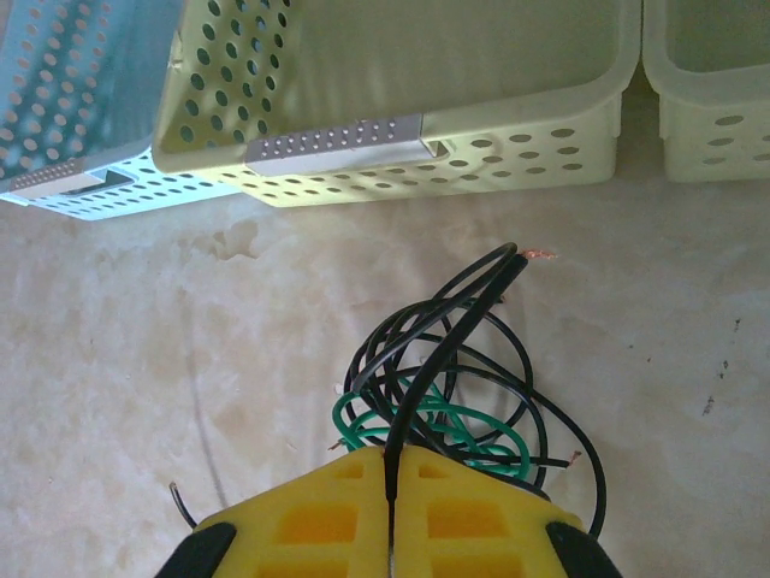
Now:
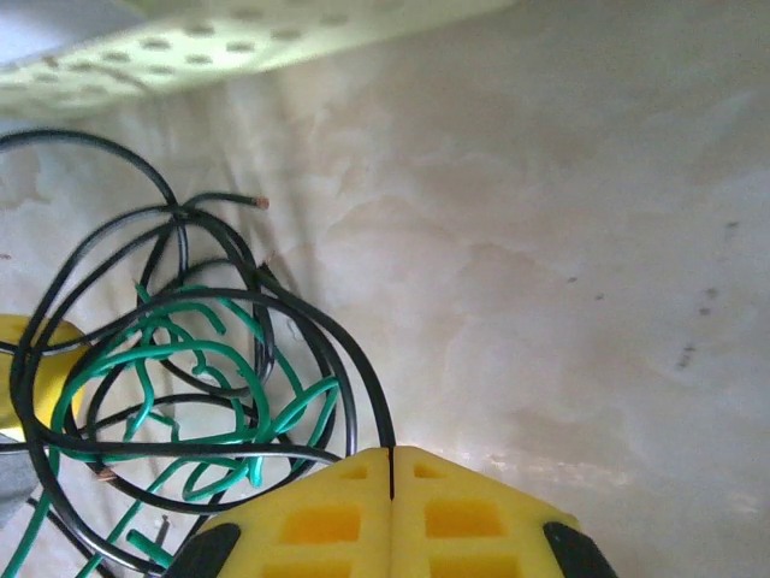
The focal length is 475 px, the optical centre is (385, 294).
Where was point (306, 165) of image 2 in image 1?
[455, 256]
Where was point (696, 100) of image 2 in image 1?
[713, 246]
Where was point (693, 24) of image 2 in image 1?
[711, 205]
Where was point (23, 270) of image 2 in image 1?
[220, 302]
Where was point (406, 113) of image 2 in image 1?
[528, 233]
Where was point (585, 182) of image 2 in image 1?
[642, 286]
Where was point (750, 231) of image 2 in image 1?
[749, 326]
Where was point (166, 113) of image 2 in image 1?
[363, 214]
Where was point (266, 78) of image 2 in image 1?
[438, 202]
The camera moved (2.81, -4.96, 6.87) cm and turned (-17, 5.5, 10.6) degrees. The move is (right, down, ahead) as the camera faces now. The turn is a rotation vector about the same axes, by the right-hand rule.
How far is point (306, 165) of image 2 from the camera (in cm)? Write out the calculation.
Match in image 1: (455, 256)
Lens distortion: small
Without the rotation = (455, 256) rotated by (17, -5.5, -10.6) degrees = (390, 99)
Shift in x = 390 - 306 = 84 px
Pixels from centre = 390 - 385 = 5 px
Depth = (focal length * move right - pixels from centre * move ahead) / shift = (475 * 2.81 - 5 * 6.87) / 84 = (1334.75 - 34.35) / 84 = 1300.4 / 84 = 15.5 cm
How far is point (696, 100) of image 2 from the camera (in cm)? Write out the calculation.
Match in image 1: (713, 246)
Lens distortion: small
Without the rotation = (713, 246) rotated by (17, -5.5, -10.6) degrees = (649, 43)
Shift in y = 43 - 100 = -57 px
Pixels from centre = 43 - 294 = -251 px
Depth = (focal length * move down - pixels from centre * move ahead) / shift = (475 * (-4.96) - (-251) * 6.87) / (-57) = (-2356 - (-1724.37)) / (-57) = -631.63 / (-57) = 11.1 cm
